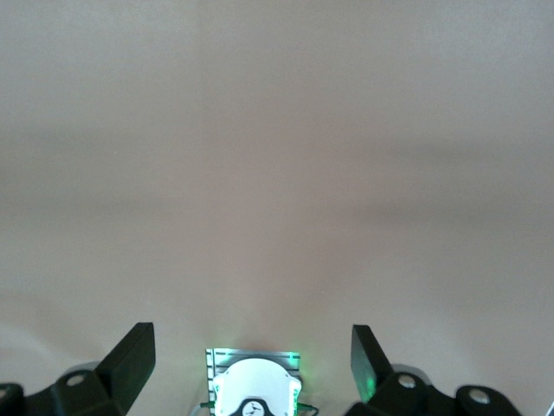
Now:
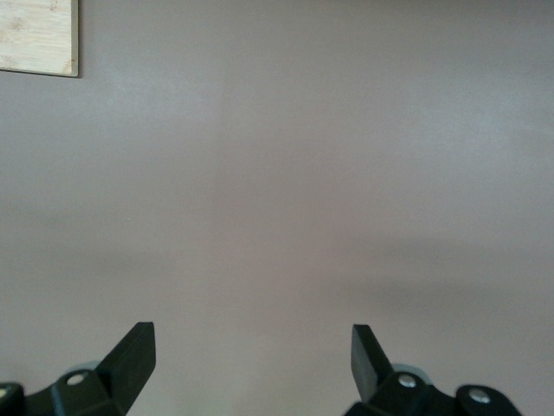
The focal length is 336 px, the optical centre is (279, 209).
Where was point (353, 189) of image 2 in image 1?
[356, 101]
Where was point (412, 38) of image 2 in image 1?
out of view
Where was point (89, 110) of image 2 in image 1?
[44, 27]
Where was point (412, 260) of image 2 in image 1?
[421, 175]
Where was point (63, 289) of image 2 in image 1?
[64, 227]
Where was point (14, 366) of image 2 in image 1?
[36, 299]
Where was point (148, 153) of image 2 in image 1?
[123, 76]
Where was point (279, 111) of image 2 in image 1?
[266, 11]
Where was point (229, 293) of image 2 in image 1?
[231, 221]
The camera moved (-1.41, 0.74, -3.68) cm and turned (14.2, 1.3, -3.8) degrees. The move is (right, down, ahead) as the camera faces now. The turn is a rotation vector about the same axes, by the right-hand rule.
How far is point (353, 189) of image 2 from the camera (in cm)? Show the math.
Same point in image 1: (356, 101)
Lens distortion: small
Corrected for the turn = (356, 101) rotated by (-14.2, -1.3, 3.8) degrees = (349, 193)
Parallax in x = 349 - 353 = -4 px, too small to triangulate
Depth by eye ≈ 54.6 cm
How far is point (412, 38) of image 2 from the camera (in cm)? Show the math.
Same point in image 1: out of view, so can't triangulate
Depth by eye ≈ 50.6 cm
